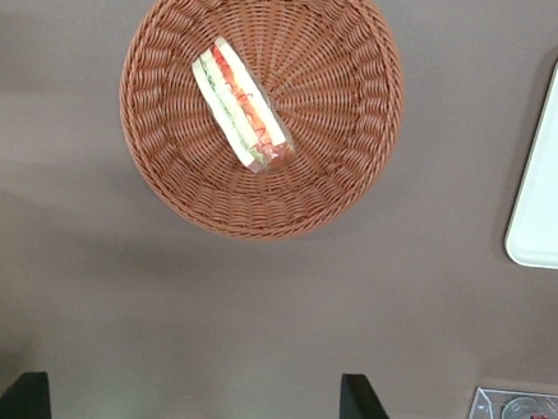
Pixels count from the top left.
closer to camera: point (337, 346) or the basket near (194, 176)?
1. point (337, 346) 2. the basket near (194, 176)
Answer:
2. the basket near (194, 176)
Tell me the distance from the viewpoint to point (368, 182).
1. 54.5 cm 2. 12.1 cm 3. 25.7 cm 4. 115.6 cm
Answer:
1. 54.5 cm
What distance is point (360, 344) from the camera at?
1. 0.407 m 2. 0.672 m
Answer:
2. 0.672 m
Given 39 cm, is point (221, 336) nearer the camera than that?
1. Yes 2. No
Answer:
2. No
